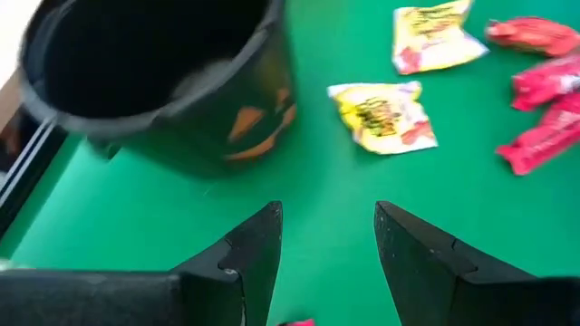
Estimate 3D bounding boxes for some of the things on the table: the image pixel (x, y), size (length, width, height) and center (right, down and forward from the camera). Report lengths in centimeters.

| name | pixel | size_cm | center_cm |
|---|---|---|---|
| yellow candy packet | [382, 119] | [7.9, 6.6, 2.1] | [8.0, -4.0, 25.5] |

